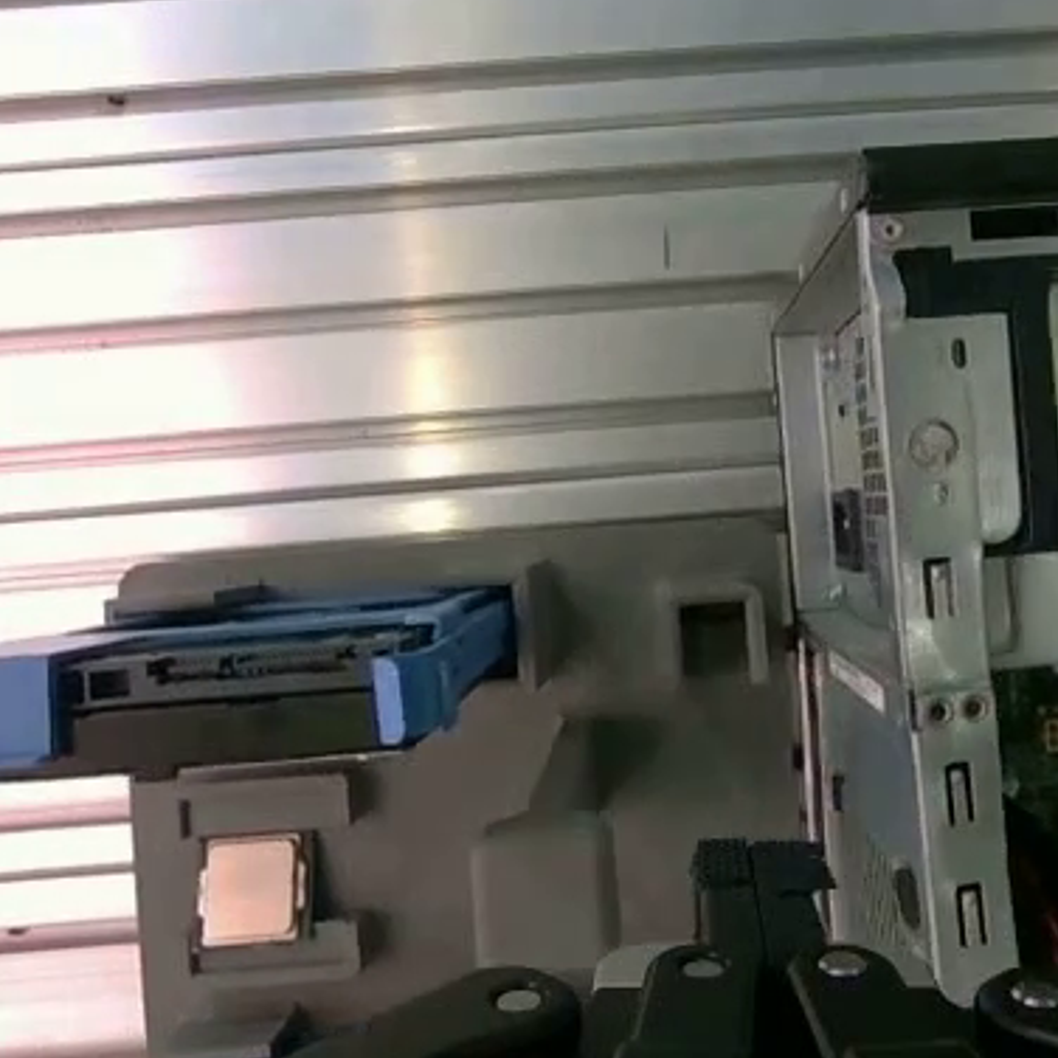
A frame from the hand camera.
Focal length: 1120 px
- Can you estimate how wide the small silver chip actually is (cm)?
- 3.3 cm
